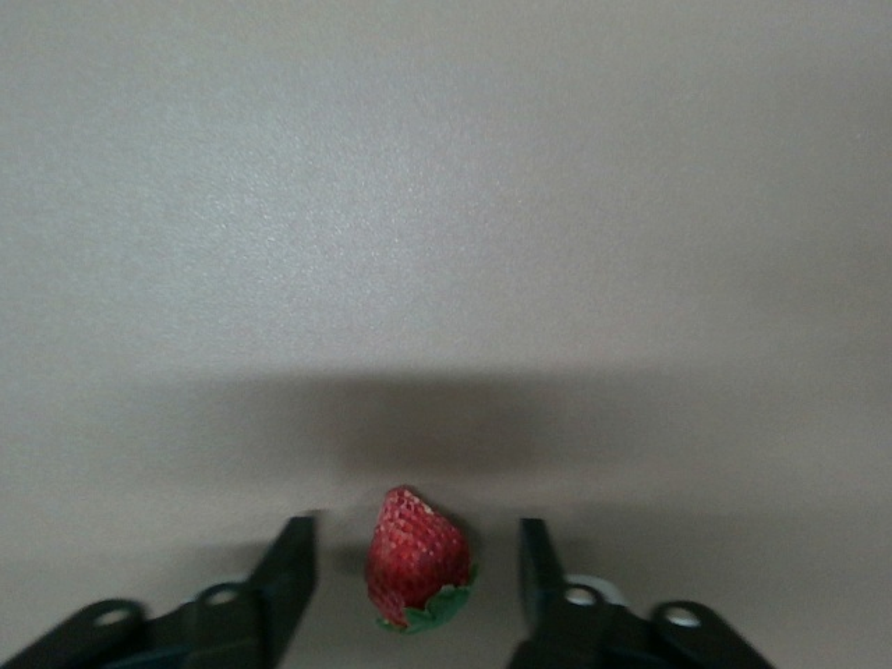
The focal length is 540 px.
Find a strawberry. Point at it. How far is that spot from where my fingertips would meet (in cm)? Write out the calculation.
Where the fingertips would meet: at (416, 544), depth ~ 16.4 cm
Strawberry: at (420, 572), depth ~ 14.2 cm
Ahead = object depth - fingertip depth = 14.2 - 16.4 = -2.2 cm
Right of the fingertips ~ 0.2 cm
Down from the fingertips ~ -0.1 cm
Distance = sqrt(ahead**2 + right**2 + down**2) = sqrt((-2.2)**2 + 0.2**2 + (-0.1)**2) = 2.2 cm
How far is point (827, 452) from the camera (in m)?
0.174
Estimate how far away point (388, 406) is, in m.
0.158
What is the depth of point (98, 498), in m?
0.150
